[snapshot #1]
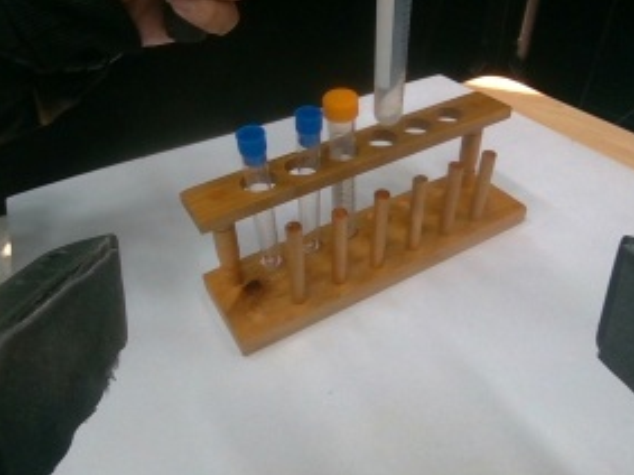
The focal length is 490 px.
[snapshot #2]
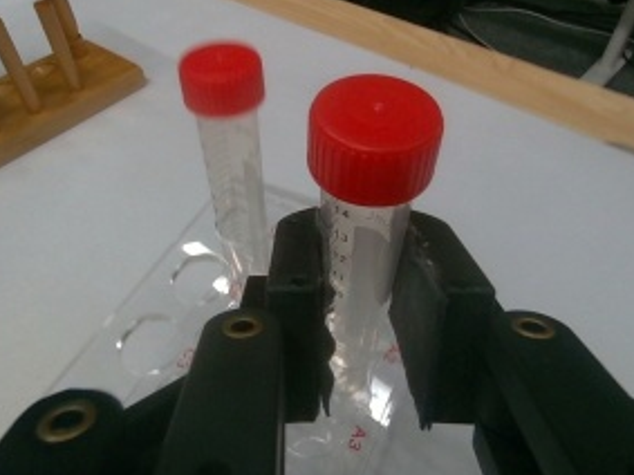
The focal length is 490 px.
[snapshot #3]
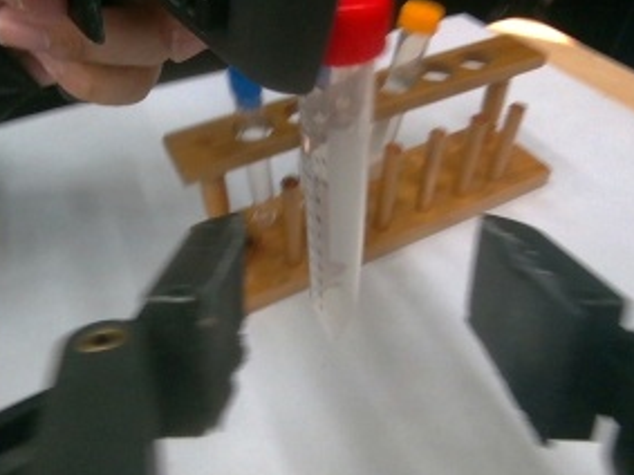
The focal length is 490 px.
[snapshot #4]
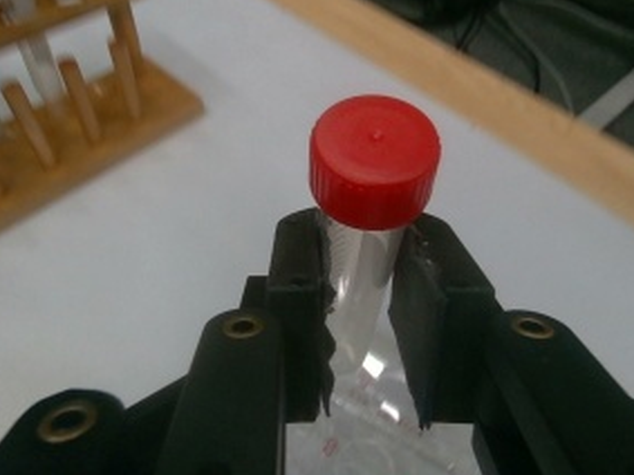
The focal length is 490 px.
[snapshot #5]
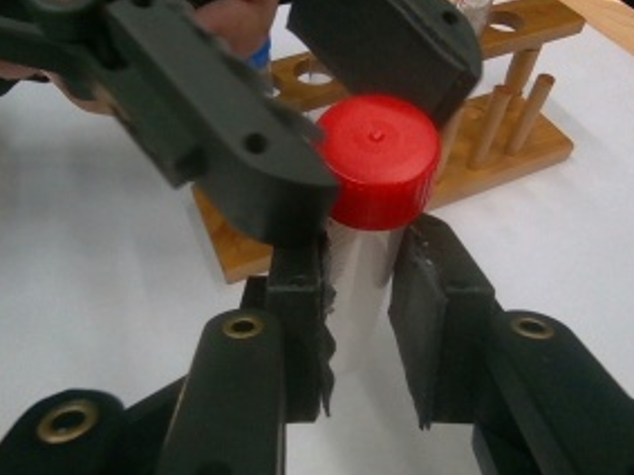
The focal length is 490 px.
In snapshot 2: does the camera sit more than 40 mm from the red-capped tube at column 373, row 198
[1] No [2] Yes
2
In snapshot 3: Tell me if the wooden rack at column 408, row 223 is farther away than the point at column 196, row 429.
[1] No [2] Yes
2
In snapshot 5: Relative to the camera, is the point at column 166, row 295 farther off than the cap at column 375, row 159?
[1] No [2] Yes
2
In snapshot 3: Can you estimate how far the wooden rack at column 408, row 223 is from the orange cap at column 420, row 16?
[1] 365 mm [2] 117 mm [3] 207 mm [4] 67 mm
2
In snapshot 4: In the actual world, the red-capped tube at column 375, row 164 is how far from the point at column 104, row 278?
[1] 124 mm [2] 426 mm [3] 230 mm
3
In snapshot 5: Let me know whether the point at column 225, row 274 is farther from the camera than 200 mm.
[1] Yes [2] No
1
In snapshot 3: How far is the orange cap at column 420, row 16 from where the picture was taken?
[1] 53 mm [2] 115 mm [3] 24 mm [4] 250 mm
4
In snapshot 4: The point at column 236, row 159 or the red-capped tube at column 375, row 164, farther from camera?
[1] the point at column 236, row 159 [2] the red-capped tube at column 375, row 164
1
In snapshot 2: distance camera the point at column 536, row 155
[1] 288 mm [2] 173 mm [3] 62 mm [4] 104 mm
1
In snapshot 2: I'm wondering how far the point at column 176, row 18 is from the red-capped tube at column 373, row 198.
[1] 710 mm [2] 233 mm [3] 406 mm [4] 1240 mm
3
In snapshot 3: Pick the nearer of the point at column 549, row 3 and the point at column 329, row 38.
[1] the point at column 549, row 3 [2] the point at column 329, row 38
2
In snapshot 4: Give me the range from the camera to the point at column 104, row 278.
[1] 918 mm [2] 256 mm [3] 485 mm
2
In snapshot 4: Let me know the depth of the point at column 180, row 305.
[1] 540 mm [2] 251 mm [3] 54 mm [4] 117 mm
2
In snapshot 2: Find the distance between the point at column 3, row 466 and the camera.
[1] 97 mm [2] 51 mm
2
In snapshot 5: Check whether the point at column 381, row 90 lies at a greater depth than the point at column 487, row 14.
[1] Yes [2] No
2
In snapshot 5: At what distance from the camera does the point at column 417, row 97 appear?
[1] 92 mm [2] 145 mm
1
